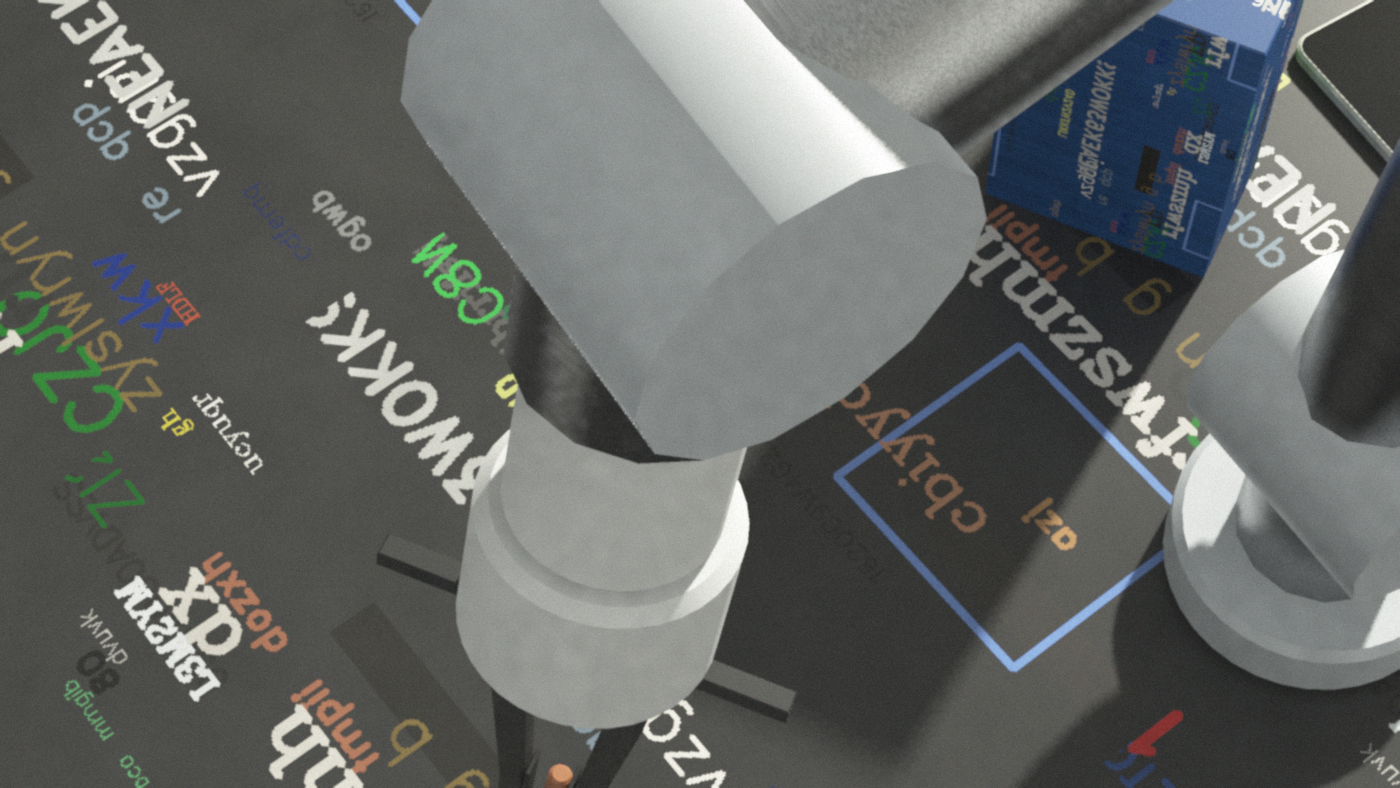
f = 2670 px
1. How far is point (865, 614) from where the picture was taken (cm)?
It's roughly 115.0 cm from the lens.
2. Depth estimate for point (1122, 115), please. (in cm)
About 115.7 cm from the camera.
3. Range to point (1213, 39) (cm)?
Estimated at 108.8 cm.
